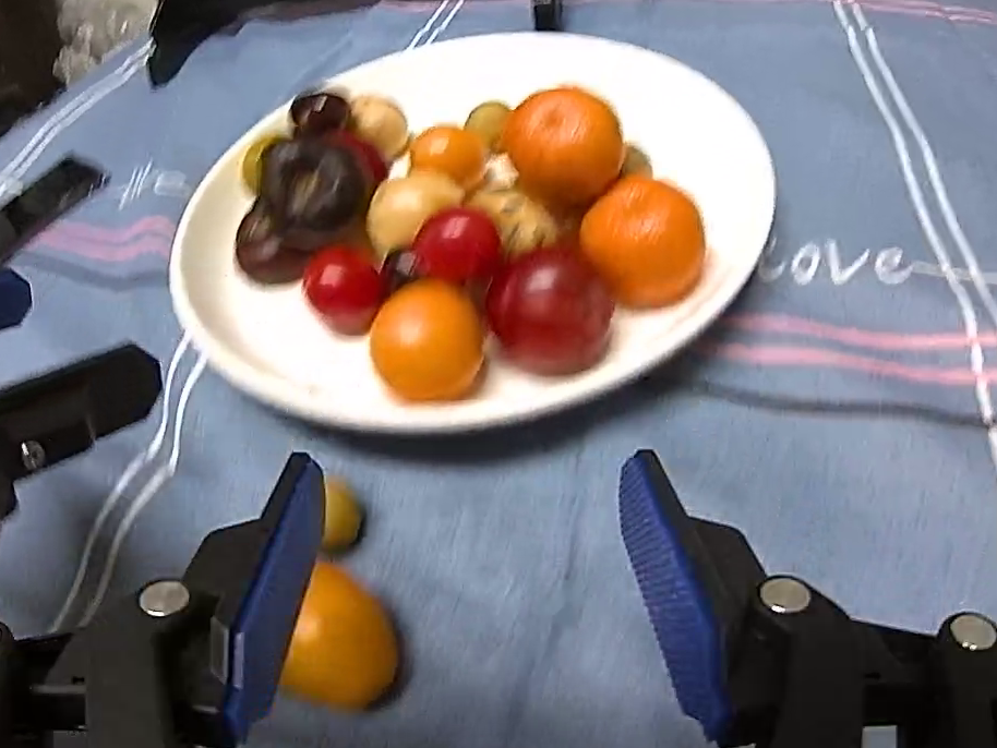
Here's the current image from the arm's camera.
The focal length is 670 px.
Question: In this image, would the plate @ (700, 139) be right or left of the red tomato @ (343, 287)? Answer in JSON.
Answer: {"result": "right"}

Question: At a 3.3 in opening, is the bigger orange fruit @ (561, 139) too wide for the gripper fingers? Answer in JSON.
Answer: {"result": false}

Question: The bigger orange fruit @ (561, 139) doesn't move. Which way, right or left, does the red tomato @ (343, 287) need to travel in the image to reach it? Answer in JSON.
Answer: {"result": "right"}

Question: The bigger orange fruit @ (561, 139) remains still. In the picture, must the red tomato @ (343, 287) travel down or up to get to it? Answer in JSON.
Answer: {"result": "up"}

